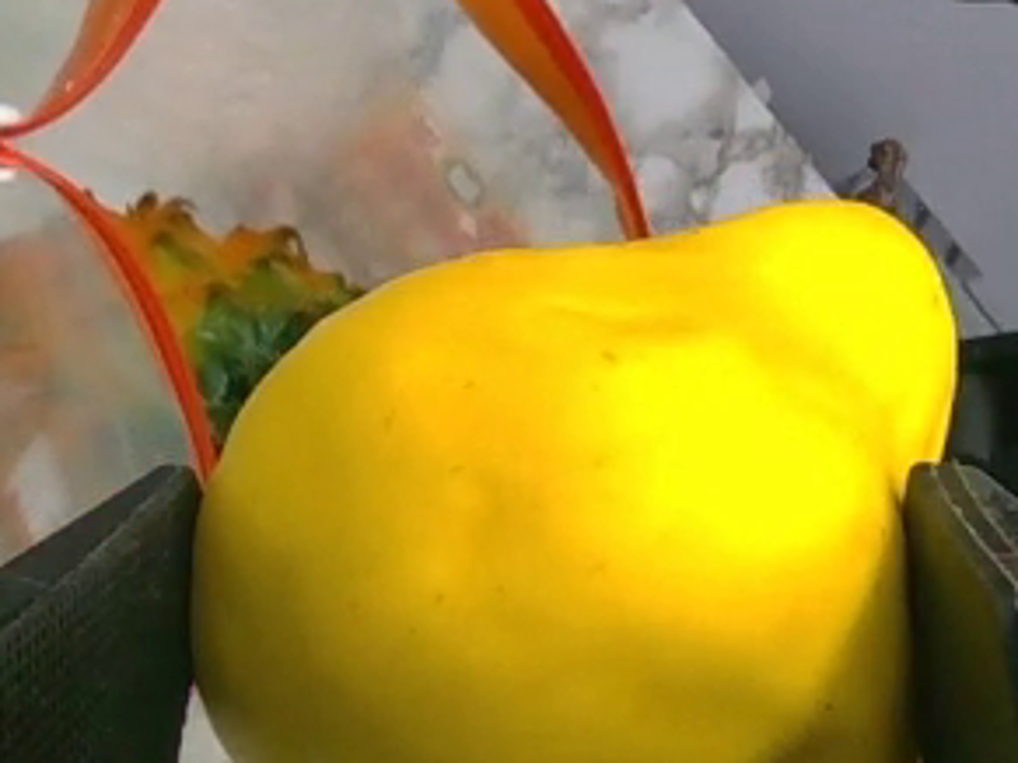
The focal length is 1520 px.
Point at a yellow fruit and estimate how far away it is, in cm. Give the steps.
Position in the image: (547, 551)
Opposite edges: (201, 539), (902, 598)
Apparent size = √((902 − 201)² + (598 − 539)²) = 703 px
True size ≈ 6.0 cm
Depth = focal length × true size / apparent size = 1520 × 6.0 / 703 = 13.0 cm
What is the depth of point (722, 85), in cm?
78.6
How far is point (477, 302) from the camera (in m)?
0.132
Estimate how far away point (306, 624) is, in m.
0.122
